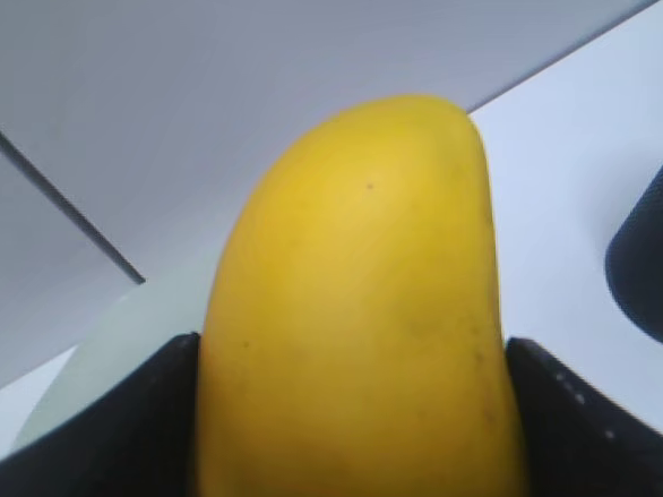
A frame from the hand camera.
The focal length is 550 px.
The camera sees the surface at (346, 63) at a depth of 25.6 cm.
In this photo, of the surface at (136, 96) and the surface at (346, 100), the one closer to the camera is the surface at (136, 96).
In camera coordinates, the surface at (303, 113) has a depth of 26.3 cm.
The surface at (203, 299) lies at roughly 24.3 cm from the camera.
Looking through the camera, the surface at (647, 297) is about 24.6 cm away.
A string stretched from the surface at (303, 113) to the surface at (647, 297) would measure 17.6 cm.
The camera sees the surface at (600, 210) at a depth of 30.4 cm.
The surface at (600, 210) lies at a distance from the surface at (203, 299) of about 21.6 cm.
